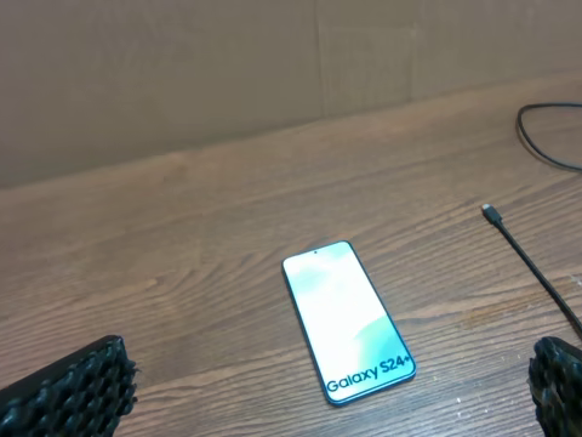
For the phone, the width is 3 inches.
